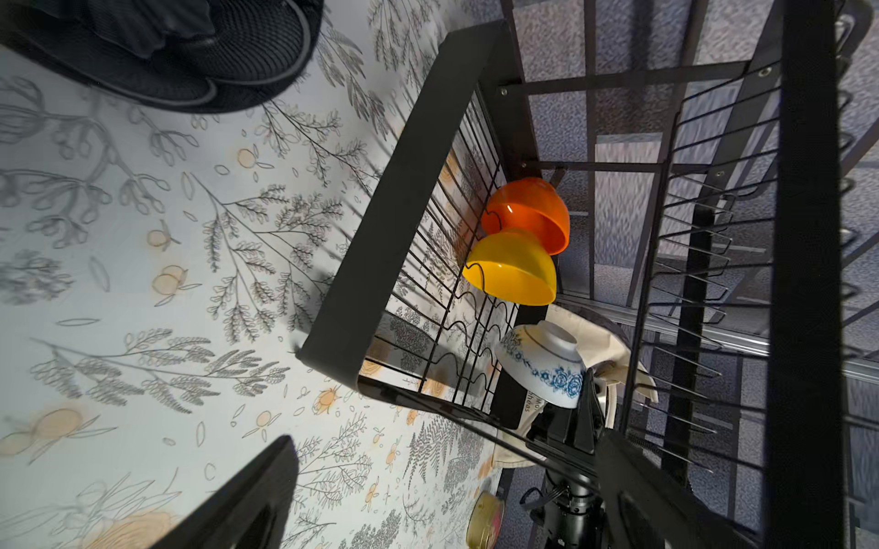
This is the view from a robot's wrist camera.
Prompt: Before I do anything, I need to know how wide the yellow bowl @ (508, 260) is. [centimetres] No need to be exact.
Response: About 9 centimetres

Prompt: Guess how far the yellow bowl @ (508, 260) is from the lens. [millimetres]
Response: About 314 millimetres

